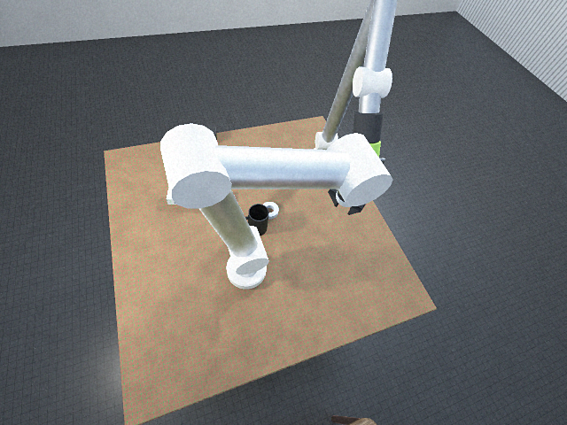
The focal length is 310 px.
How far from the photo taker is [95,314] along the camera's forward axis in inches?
60.30

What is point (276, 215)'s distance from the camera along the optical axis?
112.2 centimetres

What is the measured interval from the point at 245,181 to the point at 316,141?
29.83 inches

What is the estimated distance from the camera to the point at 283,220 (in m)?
1.117

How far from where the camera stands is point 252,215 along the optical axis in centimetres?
106.7

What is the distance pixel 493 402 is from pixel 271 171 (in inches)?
69.79

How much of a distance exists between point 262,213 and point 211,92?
1851 millimetres

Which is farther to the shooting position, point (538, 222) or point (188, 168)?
point (538, 222)

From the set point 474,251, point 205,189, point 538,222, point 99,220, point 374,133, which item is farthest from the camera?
point 538,222

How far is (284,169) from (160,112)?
2.168m

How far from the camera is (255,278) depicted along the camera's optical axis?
953 mm

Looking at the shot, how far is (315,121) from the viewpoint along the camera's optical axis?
56.05 inches

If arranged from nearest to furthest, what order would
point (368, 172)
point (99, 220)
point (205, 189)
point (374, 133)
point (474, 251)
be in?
point (205, 189)
point (368, 172)
point (374, 133)
point (99, 220)
point (474, 251)

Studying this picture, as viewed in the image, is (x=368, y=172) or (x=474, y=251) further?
(x=474, y=251)

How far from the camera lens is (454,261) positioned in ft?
6.303

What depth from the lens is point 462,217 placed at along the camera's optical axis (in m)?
2.116

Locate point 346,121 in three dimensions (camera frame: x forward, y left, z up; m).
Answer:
(2.519, -0.522, 0.749)

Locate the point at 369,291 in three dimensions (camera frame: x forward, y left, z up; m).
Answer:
(1.008, -0.285, -0.261)

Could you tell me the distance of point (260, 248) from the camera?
32.86 inches

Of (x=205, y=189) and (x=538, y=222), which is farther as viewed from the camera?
(x=538, y=222)

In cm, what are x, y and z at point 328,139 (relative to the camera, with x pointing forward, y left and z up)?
(116.0, -17.0, 27.7)

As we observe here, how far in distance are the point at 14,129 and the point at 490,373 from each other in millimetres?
3283

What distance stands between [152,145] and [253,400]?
3.996 ft
